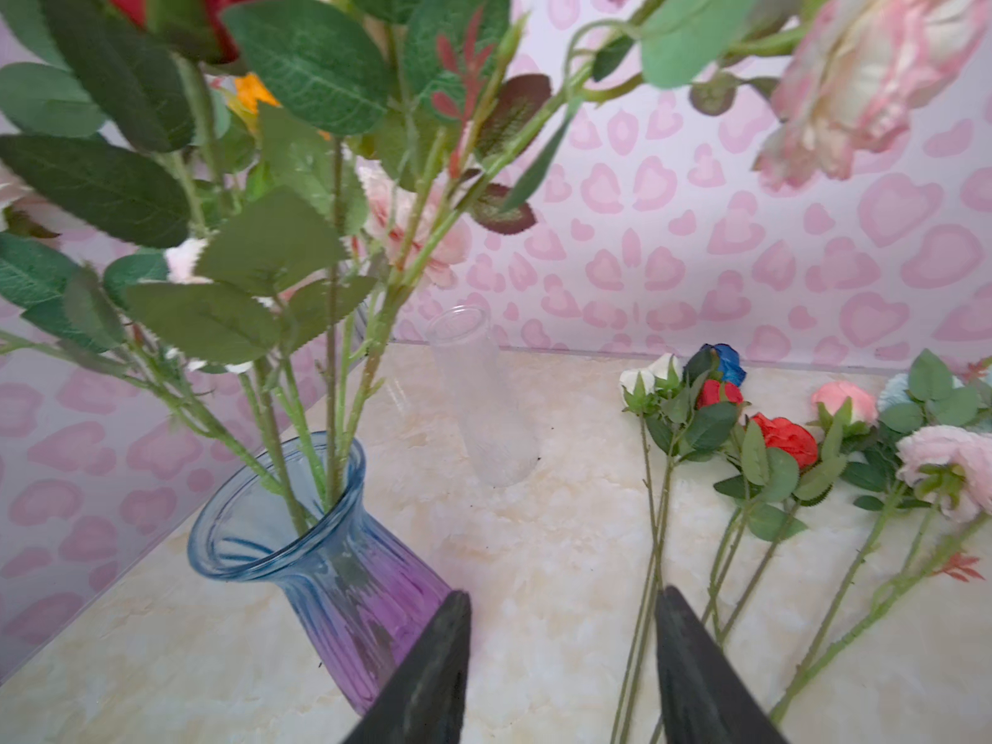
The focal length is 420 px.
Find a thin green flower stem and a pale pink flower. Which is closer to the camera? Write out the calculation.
Thin green flower stem: at (953, 543), depth ≈ 35.8 cm
Pale pink flower: at (883, 52), depth ≈ 10.4 cm
Comparison: 10.4 < 35.8
Closer to the camera: pale pink flower
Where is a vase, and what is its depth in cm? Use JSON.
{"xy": [361, 590], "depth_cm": 27.9}
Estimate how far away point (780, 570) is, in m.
0.374
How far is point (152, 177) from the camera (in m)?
0.145
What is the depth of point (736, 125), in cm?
47.5
